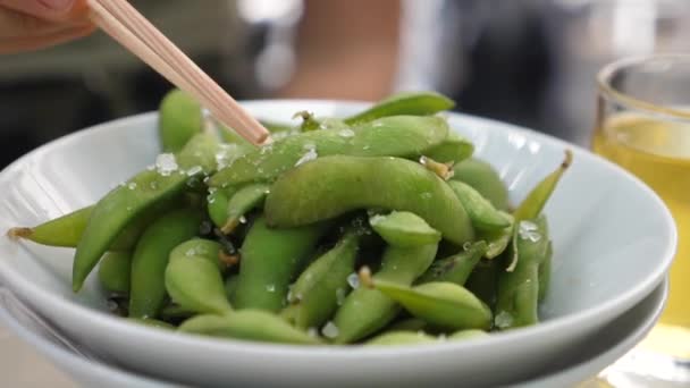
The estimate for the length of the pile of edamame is 5.2 inches.
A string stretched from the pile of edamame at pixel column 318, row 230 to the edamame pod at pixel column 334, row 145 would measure 0.9 inches.
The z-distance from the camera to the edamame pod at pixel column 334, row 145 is 13.3 inches.
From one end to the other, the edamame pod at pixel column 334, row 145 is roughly 2.4 inches.
